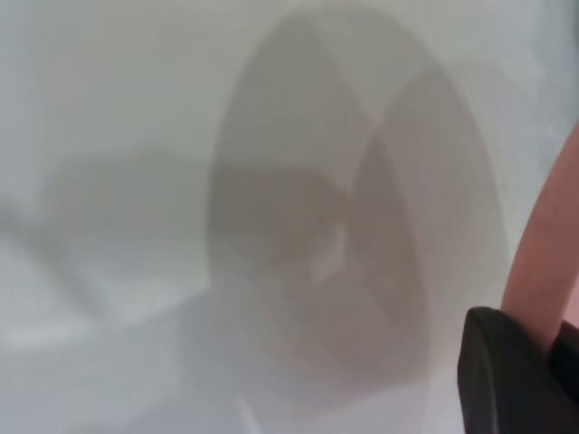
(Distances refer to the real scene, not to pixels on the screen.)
The segment joining the spot at pixel (346, 347) and the spot at pixel (12, 207) has a length of 11.9 centimeters.
The segment joining the spot at pixel (305, 323) and the spot at pixel (31, 384) has a length of 8.5 centimeters.
The segment joining the spot at pixel (481, 373) and the spot at pixel (530, 131) has a length of 24.2 centimeters.
Depth-wise, of the spot at pixel (12, 207) and the spot at pixel (530, 131), the nearer is the spot at pixel (12, 207).
From the camera's viewpoint, the closer of the spot at pixel (432, 202) and the spot at pixel (481, 373) is the spot at pixel (481, 373).
The spot at pixel (31, 384) is at a depth of 12.0 centimeters.
The spot at pixel (346, 347) appears at a camera distance of 19.5 centimeters.
